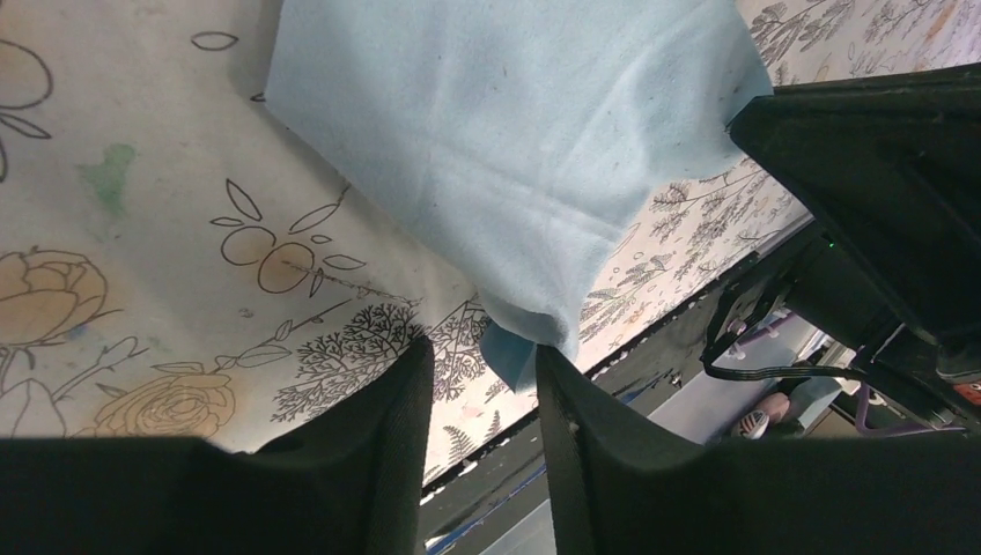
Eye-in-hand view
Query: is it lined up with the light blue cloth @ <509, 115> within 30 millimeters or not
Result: no
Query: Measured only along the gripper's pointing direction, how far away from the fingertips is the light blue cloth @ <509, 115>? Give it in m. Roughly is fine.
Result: ~0.02 meters
